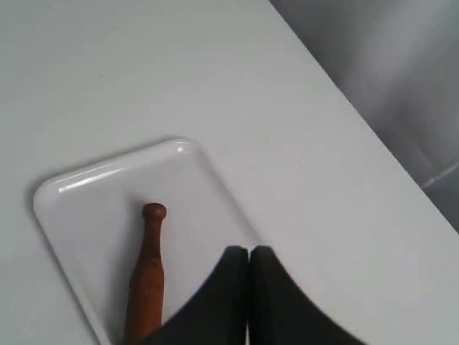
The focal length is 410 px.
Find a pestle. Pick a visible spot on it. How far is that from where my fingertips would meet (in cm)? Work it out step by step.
Where the fingertips would meet: at (248, 297), depth ≈ 12.0 cm
Pestle: at (149, 269), depth ≈ 37.9 cm
Ahead = object depth − fingertip depth = 37.9 − 12.0 = 25.9 cm
Right of the fingertips ≈ -8.7 cm
Down from the fingertips ≈ 4.7 cm
Total distance = √(ahead² + right² + down²) = √(25.9² + (-8.7)² + 4.7²) = 27.7 cm
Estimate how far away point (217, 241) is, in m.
0.446
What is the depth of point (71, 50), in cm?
52.0
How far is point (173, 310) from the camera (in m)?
0.395
